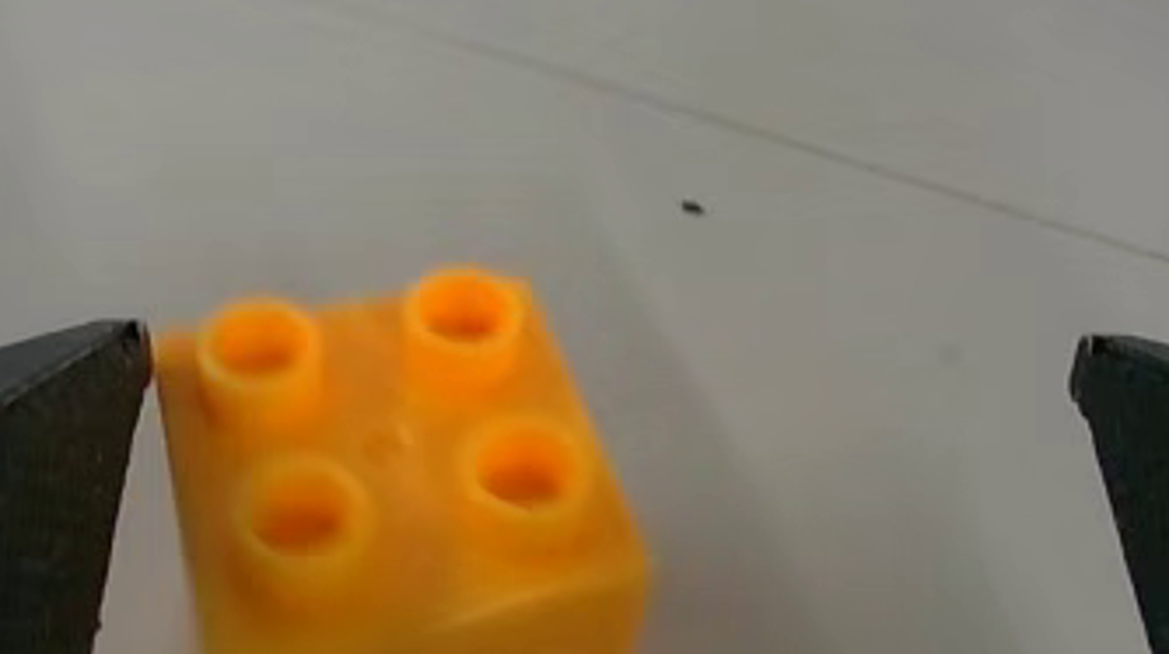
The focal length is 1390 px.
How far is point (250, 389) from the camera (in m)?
0.106
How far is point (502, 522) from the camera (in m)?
0.100
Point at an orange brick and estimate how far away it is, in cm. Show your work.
Location: (411, 589)
Opposite edges: (197, 614), (647, 543)
Apparent size = √((647 − 197)² + (614 − 543)²) = 456 px
True size ≈ 3.3 cm
Depth = focal length × true size ÷ apparent size = 1390 × 3.3 ÷ 456 = 10.1 cm
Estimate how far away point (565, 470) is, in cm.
10.4
